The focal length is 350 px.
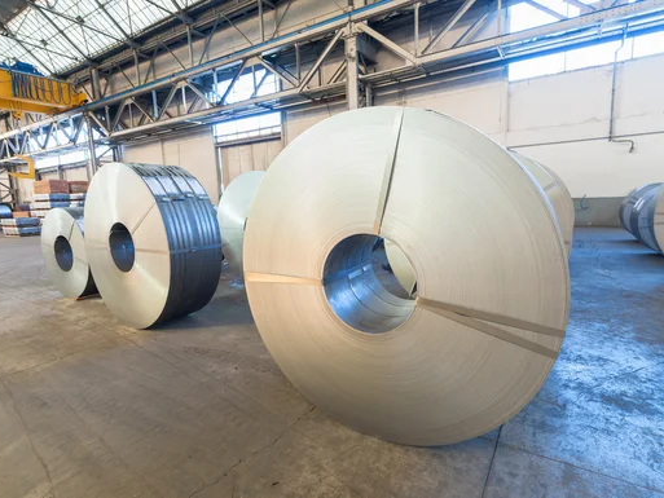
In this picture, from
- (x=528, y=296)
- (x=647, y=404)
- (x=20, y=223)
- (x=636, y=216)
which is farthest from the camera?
(x=20, y=223)

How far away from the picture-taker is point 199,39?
11.4 m

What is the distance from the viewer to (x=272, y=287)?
172 cm

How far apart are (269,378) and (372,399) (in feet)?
3.27

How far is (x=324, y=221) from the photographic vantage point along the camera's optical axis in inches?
59.9

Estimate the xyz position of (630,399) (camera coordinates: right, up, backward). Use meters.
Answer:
(1.70, -0.86, -2.01)

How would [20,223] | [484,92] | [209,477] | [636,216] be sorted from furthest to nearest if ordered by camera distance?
[20,223] > [484,92] > [636,216] > [209,477]

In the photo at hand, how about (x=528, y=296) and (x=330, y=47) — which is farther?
(x=330, y=47)

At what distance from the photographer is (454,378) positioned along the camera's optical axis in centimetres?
132

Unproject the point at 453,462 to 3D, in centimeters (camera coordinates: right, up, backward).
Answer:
(53, -94, -154)

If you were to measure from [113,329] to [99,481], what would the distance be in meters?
2.20

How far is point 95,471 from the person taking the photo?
156 cm

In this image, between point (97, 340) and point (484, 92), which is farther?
point (484, 92)

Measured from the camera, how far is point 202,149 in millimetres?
12957

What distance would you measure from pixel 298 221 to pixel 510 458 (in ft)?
4.66

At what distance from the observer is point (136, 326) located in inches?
132

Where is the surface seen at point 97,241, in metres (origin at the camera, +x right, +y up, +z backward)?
(-2.35, 0.08, -3.46)

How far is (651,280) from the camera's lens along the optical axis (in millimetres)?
4408

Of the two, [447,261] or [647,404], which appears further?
[647,404]

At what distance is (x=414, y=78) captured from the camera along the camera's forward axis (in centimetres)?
890

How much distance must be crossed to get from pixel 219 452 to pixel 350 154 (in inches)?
59.2

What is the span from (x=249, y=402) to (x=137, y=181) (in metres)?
2.20

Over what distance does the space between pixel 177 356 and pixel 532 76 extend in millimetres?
9472
